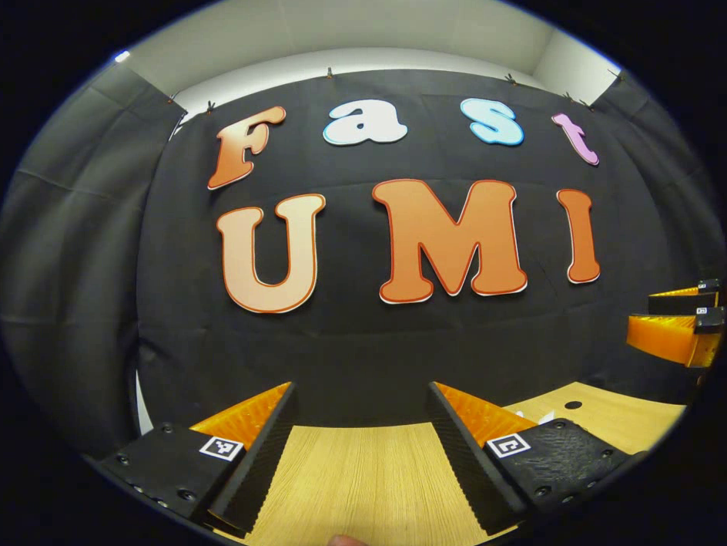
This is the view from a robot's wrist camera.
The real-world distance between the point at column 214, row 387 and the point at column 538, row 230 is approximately 42.8 inches.
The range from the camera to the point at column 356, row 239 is 22.8 inches.
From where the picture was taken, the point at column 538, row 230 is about 21.6 inches away.
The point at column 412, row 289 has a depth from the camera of 21.7 inches.
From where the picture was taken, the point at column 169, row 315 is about 24.3 inches away.
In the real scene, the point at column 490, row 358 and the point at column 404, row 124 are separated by 30.5 inches, point to point.
